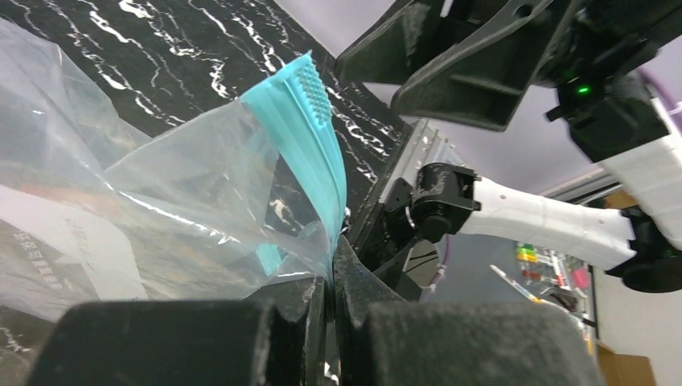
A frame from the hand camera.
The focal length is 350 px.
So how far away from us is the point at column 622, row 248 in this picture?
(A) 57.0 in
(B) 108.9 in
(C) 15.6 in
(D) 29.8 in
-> (C) 15.6 in
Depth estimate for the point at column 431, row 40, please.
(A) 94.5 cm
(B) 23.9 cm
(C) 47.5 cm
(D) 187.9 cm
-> (B) 23.9 cm
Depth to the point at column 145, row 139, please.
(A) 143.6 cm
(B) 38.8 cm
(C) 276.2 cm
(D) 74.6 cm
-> (B) 38.8 cm
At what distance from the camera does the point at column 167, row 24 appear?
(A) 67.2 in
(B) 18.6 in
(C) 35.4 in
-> (B) 18.6 in
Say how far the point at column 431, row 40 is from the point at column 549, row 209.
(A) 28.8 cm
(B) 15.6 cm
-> (A) 28.8 cm
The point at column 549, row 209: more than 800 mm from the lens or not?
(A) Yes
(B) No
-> (B) No
